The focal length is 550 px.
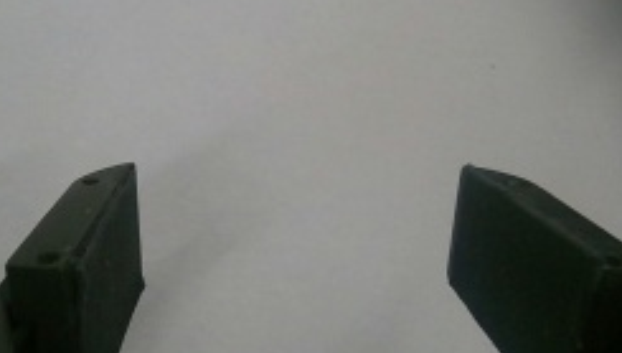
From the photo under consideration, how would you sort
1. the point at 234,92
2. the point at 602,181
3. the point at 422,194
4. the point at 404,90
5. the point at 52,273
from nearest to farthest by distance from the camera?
the point at 52,273
the point at 234,92
the point at 422,194
the point at 404,90
the point at 602,181

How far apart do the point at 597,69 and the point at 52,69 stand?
0.877 feet

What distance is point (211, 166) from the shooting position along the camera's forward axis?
0.165 m

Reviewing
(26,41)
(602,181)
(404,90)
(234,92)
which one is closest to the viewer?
(26,41)

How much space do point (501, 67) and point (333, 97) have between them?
10.0 centimetres

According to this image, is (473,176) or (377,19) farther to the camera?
(377,19)

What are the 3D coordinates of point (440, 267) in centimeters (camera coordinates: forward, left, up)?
(19.3, -4.3, -3.1)

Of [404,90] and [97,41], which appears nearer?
[97,41]

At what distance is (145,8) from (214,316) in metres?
0.102

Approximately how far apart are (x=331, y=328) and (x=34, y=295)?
10.9 centimetres

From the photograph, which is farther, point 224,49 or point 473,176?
point 224,49

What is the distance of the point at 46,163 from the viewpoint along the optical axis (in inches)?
5.48

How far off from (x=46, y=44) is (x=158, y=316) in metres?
0.086

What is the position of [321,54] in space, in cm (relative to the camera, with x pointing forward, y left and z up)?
(20.9, -0.3, 4.5)

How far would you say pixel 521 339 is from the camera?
3.46 inches

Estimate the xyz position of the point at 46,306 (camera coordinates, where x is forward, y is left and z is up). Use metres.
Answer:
(0.065, 0.033, -0.016)

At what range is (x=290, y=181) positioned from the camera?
0.580 ft

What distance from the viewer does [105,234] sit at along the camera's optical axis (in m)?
0.077

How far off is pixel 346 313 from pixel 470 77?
5.11 inches

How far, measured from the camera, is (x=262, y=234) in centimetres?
16.3

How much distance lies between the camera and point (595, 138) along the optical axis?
0.898 feet

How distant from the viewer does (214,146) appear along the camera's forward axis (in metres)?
0.168

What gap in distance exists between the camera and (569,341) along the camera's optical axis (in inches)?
3.02
